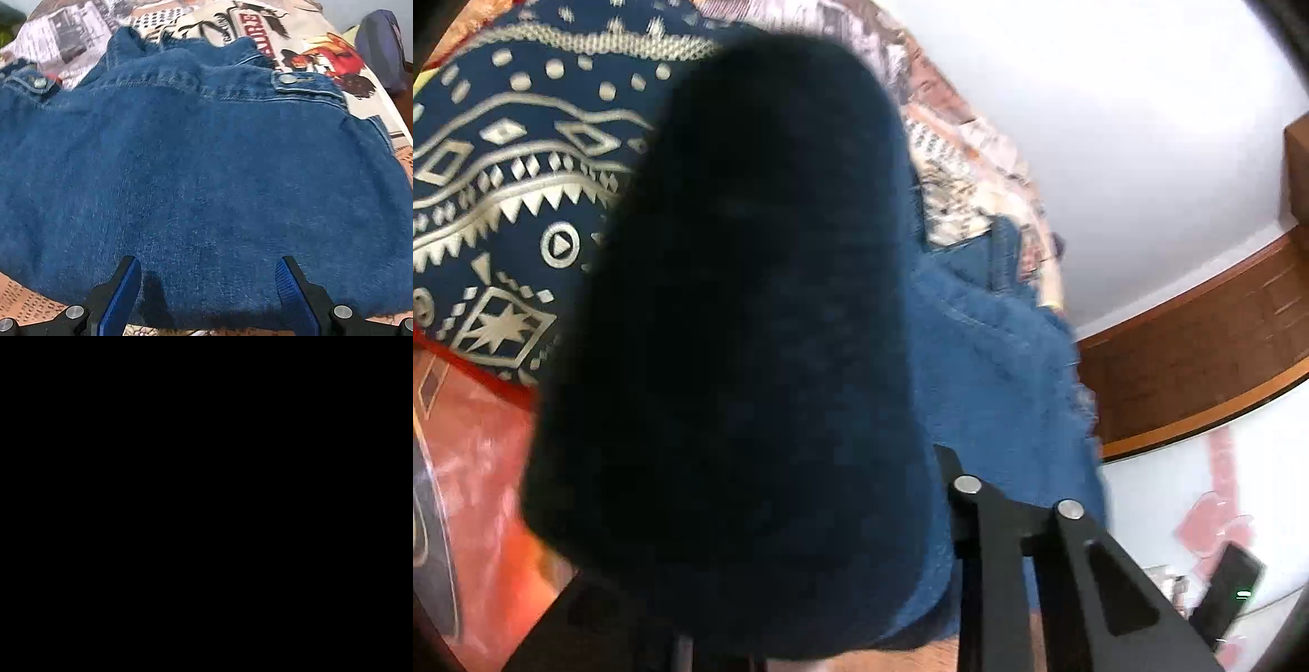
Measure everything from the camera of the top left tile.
Find the distance between the spot at (x=283, y=288) and the camera. Reply in plain English.
Answer: 9.8 cm or so.
Find the depth of the spot at (x=110, y=162). Reply in plain English.
Answer: 17.7 cm or so.
What is the distance between the spot at (x=235, y=14) and the denim garment at (x=193, y=165), measured point to point? Reply in plain English.
Answer: About 32.8 cm.
What's the camera's distance to the denim garment at (x=193, y=165)? Reply in plain English.
Answer: About 18.2 cm from the camera.
Distance of the spot at (x=359, y=115) from the lens? Reply in plain English.
Answer: Depth: 28.1 cm.
